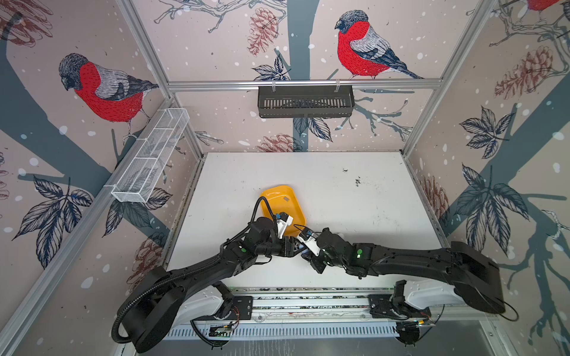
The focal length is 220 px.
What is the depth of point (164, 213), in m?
0.963
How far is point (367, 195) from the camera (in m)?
1.067
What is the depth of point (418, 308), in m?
0.613
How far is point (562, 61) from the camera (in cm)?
50.7
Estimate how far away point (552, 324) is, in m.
0.564
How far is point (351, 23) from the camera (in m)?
0.803
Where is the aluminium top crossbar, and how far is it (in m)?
(162, 85), 0.926 m
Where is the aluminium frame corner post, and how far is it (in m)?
(140, 33), 0.777 m
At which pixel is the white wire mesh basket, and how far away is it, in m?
(137, 178), 0.726 m
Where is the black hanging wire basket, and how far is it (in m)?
(305, 101), 1.058 m
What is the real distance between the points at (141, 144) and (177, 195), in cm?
40.5
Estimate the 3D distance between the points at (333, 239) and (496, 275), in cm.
35.1
